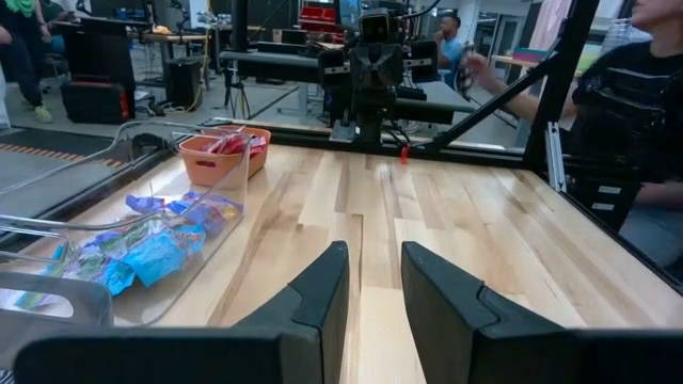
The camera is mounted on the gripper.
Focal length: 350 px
distance camera to the surface at 127,41: 142.3 inches
closest to lens, the surface at 122,51 or the surface at 614,179: The surface at 614,179
farther item, the surface at 219,282 vs the surface at 401,45: The surface at 401,45
depth reading for the surface at 605,267: 16.8 inches
